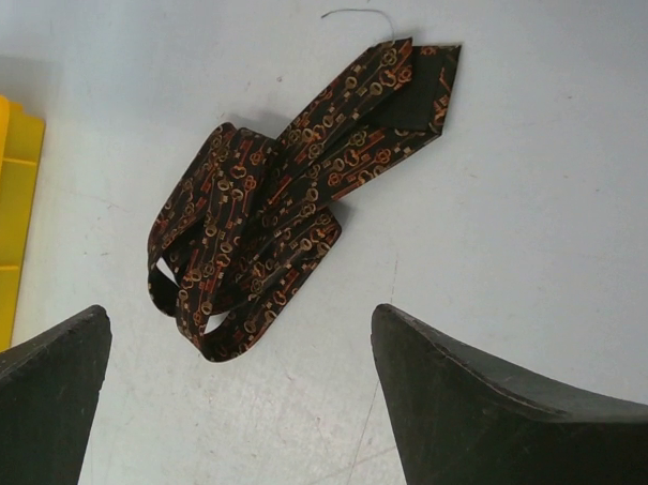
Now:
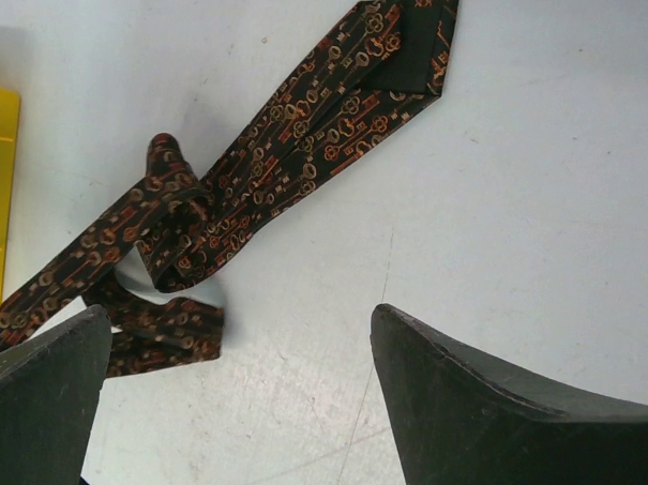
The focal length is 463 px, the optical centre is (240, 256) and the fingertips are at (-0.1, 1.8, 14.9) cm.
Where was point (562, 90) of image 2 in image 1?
[554, 133]
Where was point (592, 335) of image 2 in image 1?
[585, 360]
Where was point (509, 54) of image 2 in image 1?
[504, 99]
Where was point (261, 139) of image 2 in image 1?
[279, 161]
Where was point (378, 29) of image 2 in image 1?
[392, 62]
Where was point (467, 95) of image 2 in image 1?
[466, 134]
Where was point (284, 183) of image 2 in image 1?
[287, 206]
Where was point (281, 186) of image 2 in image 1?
[284, 209]
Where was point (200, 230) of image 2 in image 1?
[212, 252]
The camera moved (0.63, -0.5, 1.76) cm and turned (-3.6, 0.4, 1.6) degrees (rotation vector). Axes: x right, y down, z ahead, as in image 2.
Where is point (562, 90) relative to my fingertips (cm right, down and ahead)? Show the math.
Same point in image 1: (554, 133)
Lens distortion: small
Corrected for the turn = (554, 133) rotated by (3.6, -0.4, -1.6) degrees = (551, 93)
Shift in x = 551 − 562 = -11 px
Pixels from centre = 551 − 240 = 311 px
Depth = (focal length × move right − pixels from centre × move ahead) / shift = (463 × 0.63 − 311 × 1.76) / (-11) = (291.69 − 547.36) / (-11) = -255.67 / (-11) = 23.2 cm
Right of the camera ≈ 16.4 cm
Down from the camera ≈ -8.5 cm
From the fingertips = (right, down, depth) − fingertips = (16.4, -8.5, 23.2) − (-0.1, 1.8, 14.9) = (16.5, -10.3, 8.3) cm
Between the fingers? no
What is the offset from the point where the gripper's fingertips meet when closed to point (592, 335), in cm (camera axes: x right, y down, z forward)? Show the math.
Same point in image 1: (585, 360)
Lens distortion: small
Corrected for the turn = (585, 360) rotated by (3.6, -0.4, -1.6) degrees = (578, 320)
Shift in y = 320 − 335 = -15 px
Pixels from centre = 320 − 256 = 64 px
Depth = (focal length × move down − pixels from centre × move ahead) / shift = (463 × (-0.5) − 64 × 1.76) / (-15) = (-231.5 − 112.64) / (-15) = -344.14 / (-15) = 22.9 cm
Right of the camera ≈ 17.7 cm
Down from the camera ≈ 4.0 cm
From the fingertips = (right, down, depth) − fingertips = (17.7, 4.0, 22.9) − (-0.1, 1.8, 14.9) = (17.8, 2.2, 8.0) cm
Between the fingers? no
